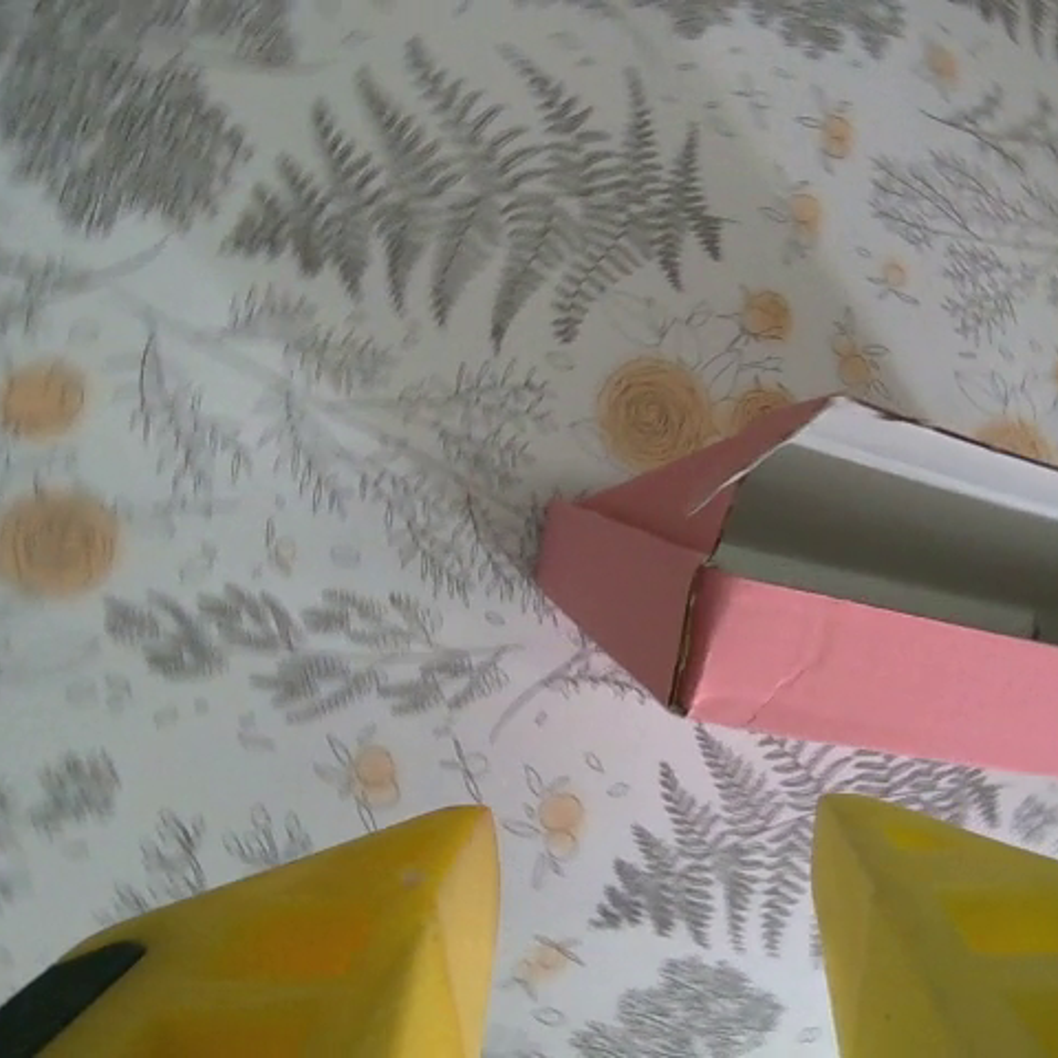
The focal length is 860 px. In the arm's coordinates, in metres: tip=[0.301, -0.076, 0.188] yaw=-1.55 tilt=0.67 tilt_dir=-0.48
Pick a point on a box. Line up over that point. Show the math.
Box: pixel (986, 686)
Going straight down, the gripper lands at: (449, 716)
Offset right in the image ≈ 0.081 m
Offset up in the image ≈ 0.011 m
Image right, in the arm's axes = (cos(yaw), sin(yaw)) = (cos(-1.55), sin(-1.55)) = (0.021, -1.000)
Image up, in the arm's axes = (-sin(yaw), cos(yaw)) = (1.000, 0.021)
Move = offset right × image right + offset up × image up = 0.081 × (0.021, -1.000) + 0.011 × (1.000, 0.021) = (0.013, -0.081) m
Target = tip + move = (0.301, -0.076) + (0.013, -0.081) = (0.314, -0.157) m
Length of the move = √(0.013² + (-0.081)²) = 0.082 m
Lined up before the move (within 0.02 m)? 0.082 ≥ 0.02, so no
